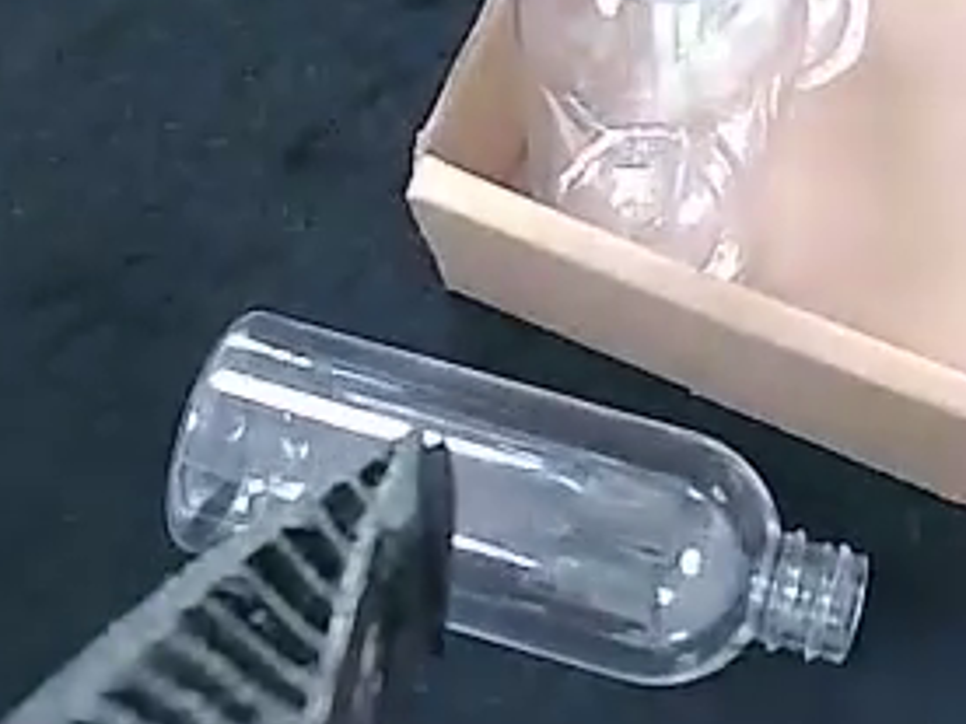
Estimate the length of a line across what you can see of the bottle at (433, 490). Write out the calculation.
Real size ≈ 11.4 cm
Opposite edges: (184, 417), (859, 616)
Size in the image = √((859 - 184)² + (616 - 417)²) = 704 px
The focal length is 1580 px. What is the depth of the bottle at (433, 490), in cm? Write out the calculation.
Depth = focal length × real size / size in the image = 1580 × 11.4 / 704 = 25.6 cm
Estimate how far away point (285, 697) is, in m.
0.096
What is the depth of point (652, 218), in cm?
25.5
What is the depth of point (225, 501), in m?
0.260
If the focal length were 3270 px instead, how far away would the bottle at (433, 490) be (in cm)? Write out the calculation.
Depth = focal length × real size / size in the image = 3270 × 11.4 / 704 = 53.0 cm
